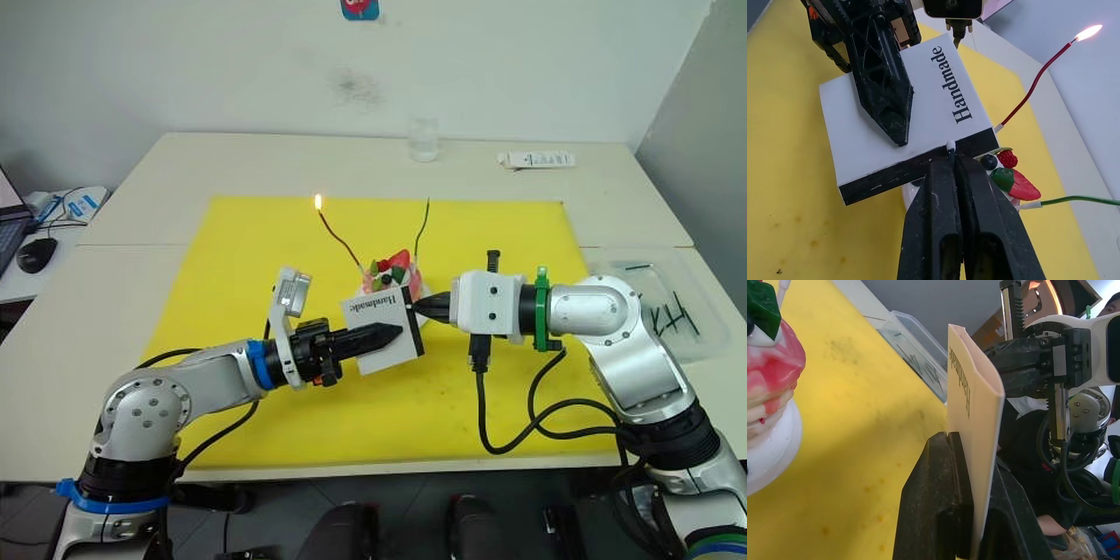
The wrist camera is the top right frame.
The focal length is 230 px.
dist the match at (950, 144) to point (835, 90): 0.078 metres.
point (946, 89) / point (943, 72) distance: 0.012 metres.
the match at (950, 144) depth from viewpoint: 0.113 metres.
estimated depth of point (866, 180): 0.118 metres.
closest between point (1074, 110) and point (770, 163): Point (770, 163).
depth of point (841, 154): 0.121 metres.
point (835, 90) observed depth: 0.137 metres.
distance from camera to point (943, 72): 0.133 metres.
